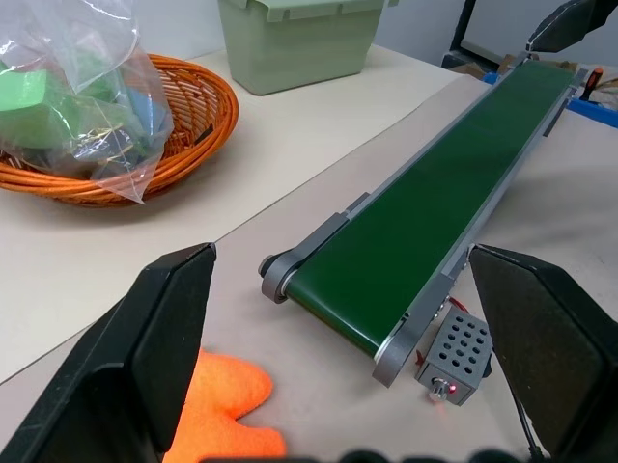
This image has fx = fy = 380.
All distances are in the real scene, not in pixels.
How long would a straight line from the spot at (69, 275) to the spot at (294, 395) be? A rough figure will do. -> 23 centimetres.
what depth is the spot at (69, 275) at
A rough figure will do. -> 33 centimetres.
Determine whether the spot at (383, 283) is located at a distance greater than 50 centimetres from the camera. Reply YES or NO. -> NO.
